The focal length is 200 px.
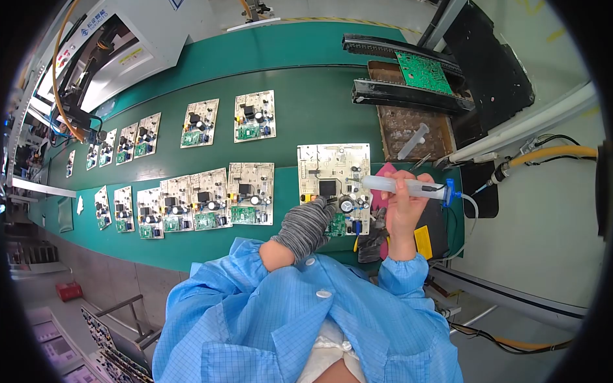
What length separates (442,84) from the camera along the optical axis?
49.0 centimetres

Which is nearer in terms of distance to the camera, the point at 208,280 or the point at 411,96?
the point at 208,280

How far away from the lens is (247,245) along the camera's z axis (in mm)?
330

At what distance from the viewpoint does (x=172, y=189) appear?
602 mm

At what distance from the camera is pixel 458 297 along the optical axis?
127.1 cm

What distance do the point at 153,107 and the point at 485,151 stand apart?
122.5cm

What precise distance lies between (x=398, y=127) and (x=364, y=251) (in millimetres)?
422

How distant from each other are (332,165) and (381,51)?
46.5cm

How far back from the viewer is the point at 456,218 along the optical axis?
0.554 meters

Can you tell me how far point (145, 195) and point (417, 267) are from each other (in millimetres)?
892

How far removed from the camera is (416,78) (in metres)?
0.489

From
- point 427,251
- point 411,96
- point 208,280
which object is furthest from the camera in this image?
point 427,251

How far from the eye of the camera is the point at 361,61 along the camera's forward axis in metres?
0.666

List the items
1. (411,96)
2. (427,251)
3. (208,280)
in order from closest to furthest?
(208,280), (411,96), (427,251)

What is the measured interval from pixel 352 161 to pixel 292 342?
333mm

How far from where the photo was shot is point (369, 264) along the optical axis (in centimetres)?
57.2

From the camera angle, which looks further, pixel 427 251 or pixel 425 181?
pixel 427 251

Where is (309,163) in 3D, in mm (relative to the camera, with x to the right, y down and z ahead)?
(7, -57, 405)

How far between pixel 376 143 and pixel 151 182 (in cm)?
84.6

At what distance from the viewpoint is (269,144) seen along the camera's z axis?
639 mm

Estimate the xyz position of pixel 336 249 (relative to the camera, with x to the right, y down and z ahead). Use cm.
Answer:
(8.9, 17.1, 57.1)

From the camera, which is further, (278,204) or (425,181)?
(278,204)

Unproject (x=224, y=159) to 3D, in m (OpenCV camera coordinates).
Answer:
(-0.270, -0.104, 0.617)
